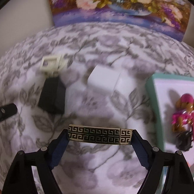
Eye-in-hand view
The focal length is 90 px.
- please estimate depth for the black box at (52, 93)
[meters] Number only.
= 0.116
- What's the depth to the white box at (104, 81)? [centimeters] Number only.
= 13.2
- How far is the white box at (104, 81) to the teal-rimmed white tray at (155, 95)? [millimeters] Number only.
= 80
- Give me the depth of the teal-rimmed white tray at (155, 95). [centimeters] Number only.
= 11.9
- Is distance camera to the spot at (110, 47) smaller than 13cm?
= no
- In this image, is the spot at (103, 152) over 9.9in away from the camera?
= no
